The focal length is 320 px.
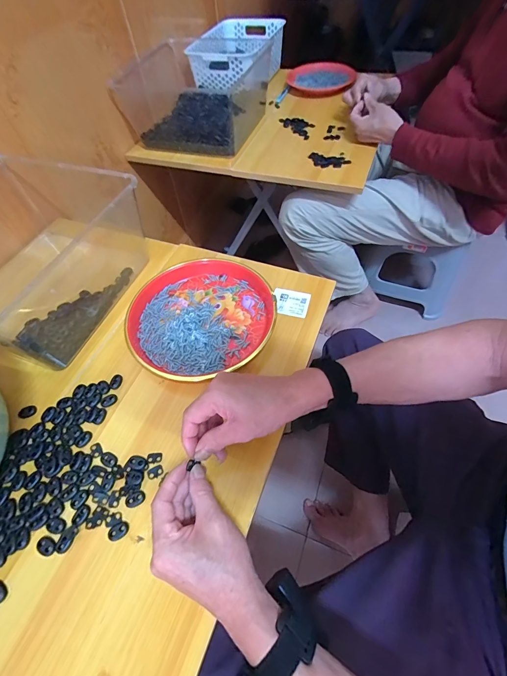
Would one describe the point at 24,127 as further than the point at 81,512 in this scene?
Yes

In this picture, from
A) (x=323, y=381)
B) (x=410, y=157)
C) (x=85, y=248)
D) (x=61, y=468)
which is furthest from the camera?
(x=410, y=157)

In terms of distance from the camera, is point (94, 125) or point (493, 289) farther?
point (493, 289)

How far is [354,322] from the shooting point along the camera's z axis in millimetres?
1011

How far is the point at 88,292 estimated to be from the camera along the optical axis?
526 mm

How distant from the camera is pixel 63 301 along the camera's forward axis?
0.521 m

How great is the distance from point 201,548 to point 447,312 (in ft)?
3.950

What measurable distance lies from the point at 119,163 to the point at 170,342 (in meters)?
0.543

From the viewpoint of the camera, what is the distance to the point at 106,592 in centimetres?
31.9

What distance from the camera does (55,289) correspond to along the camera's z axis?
21.21 inches

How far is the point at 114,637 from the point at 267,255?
1074 mm

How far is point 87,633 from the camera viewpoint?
303 millimetres

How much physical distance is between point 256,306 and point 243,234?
1.972 feet

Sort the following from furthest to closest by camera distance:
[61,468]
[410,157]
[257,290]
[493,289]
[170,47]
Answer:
[493,289] > [170,47] > [410,157] > [257,290] > [61,468]

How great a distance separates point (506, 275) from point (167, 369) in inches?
47.28

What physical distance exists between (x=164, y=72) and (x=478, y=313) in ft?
4.032

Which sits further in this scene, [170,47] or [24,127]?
[170,47]

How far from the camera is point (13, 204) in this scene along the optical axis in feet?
1.800

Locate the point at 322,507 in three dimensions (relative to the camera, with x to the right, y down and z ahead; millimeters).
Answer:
(161, 393, 744)

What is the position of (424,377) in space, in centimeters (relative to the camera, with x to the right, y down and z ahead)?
(18.0, 4.2, 33.9)

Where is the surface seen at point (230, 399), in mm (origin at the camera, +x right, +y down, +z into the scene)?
(-23, 60, 316)

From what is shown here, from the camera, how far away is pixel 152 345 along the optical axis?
1.526ft

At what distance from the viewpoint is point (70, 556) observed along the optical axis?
33.4 cm
